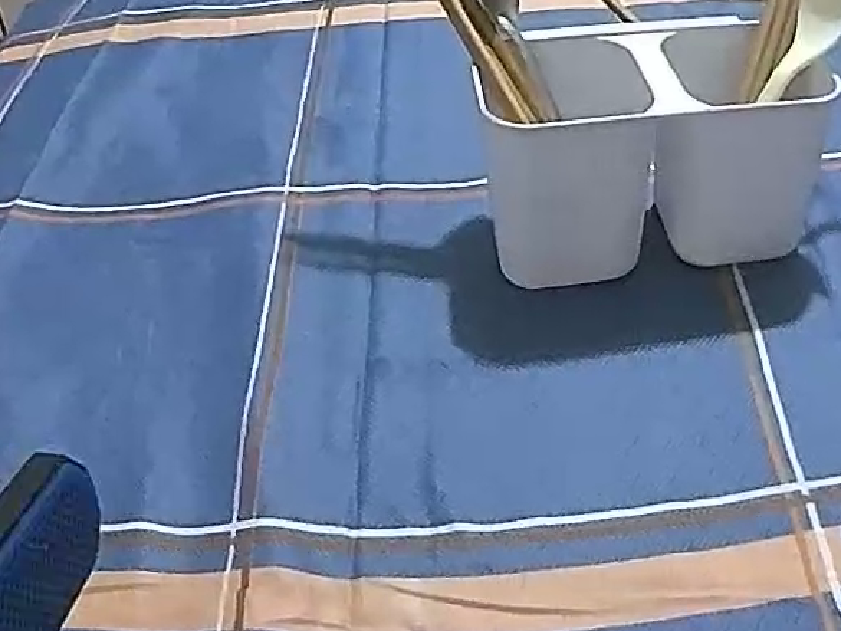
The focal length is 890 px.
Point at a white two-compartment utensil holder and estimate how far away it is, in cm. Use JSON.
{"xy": [651, 125], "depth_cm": 34.8}
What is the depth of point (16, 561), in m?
0.088
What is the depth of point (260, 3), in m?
0.654
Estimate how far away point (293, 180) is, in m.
0.476
